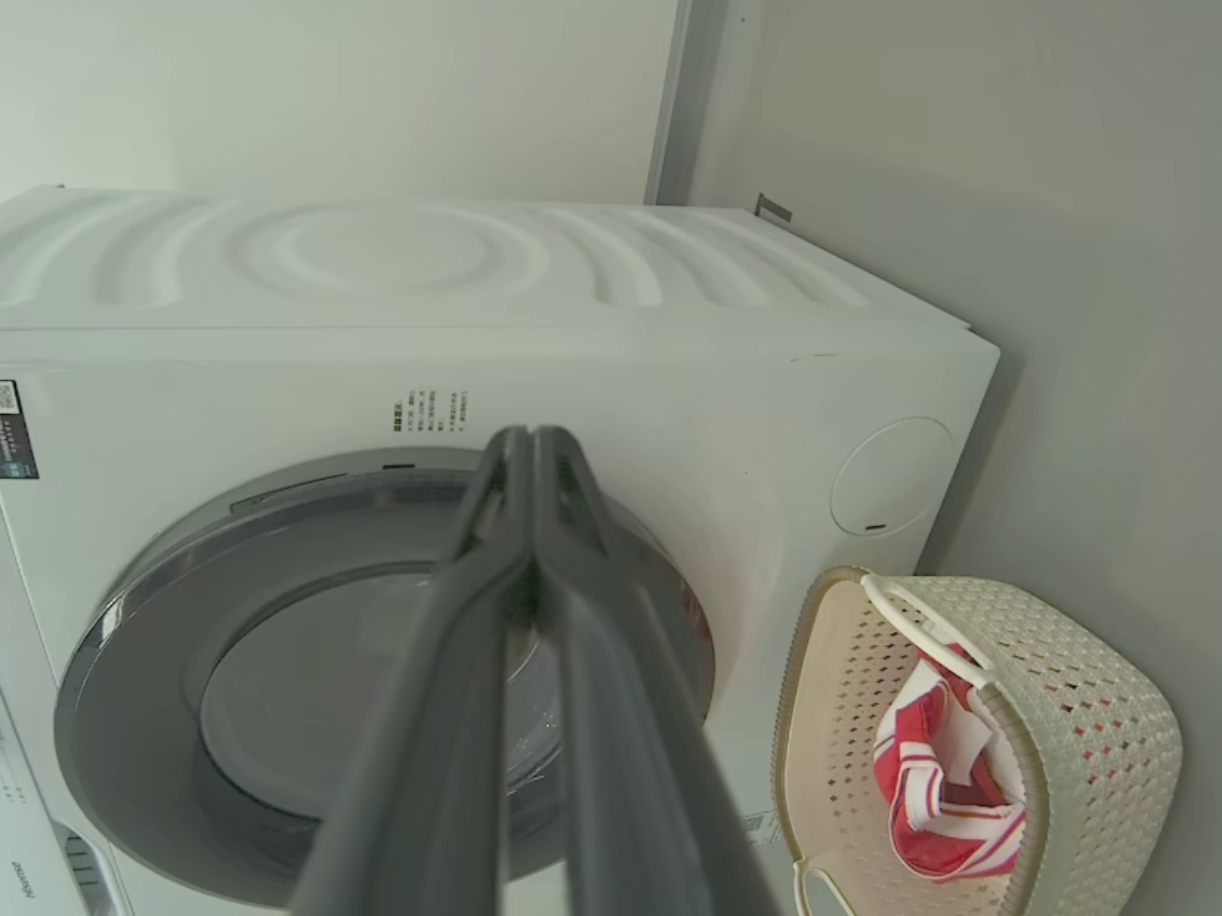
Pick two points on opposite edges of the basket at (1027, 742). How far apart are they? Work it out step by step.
True size ≈ 24.8 cm
Edges: (776, 742), (1179, 742)
Size in pixels = 1179 - 776 = 403 px
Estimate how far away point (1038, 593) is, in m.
0.50
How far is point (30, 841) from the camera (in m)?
0.55
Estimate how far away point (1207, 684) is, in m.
0.39
